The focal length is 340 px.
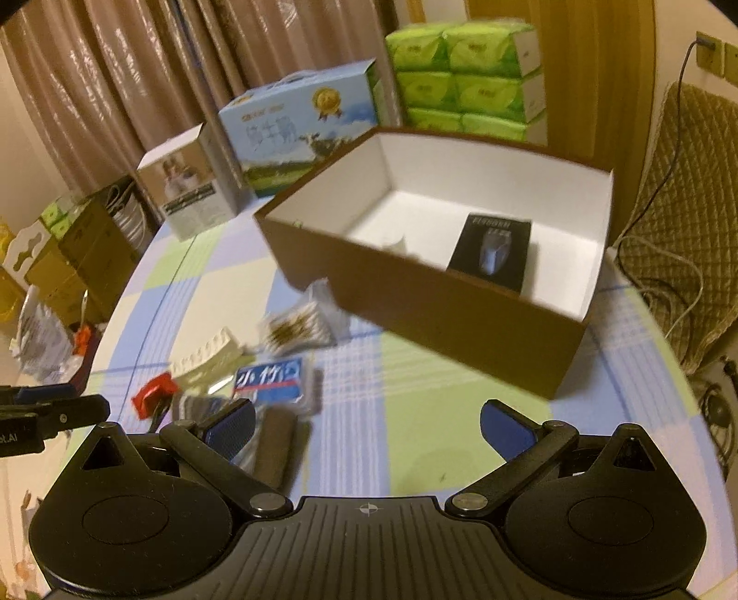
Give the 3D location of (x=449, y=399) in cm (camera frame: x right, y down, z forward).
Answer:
(7.5, 7.3, 30.6)

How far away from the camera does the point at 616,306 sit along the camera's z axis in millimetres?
317

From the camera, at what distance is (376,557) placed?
4.4 cm

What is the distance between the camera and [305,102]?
1.555 feet

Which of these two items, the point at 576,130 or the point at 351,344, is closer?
the point at 351,344

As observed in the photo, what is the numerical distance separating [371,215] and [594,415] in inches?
16.04

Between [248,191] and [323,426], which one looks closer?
[323,426]

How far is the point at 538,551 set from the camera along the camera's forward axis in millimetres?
41

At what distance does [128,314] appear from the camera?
0.514 metres

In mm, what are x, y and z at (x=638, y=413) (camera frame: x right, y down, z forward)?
(251, 87, 240)

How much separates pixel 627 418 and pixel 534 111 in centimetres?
48.6

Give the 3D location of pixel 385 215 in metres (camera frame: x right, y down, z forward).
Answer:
(0.026, -0.158, 0.503)

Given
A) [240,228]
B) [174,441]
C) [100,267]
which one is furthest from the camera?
[100,267]

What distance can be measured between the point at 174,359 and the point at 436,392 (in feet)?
1.132

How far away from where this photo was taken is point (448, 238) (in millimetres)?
441

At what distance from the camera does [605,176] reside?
30.2cm

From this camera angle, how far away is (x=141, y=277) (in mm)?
579

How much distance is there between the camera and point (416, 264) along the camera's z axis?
252mm

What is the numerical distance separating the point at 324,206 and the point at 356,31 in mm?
1172

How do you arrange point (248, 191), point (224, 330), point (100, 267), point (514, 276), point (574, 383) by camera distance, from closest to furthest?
point (574, 383), point (514, 276), point (224, 330), point (248, 191), point (100, 267)

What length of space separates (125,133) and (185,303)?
1.326 m

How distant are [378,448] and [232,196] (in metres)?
0.552

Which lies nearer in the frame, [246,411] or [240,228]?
[246,411]
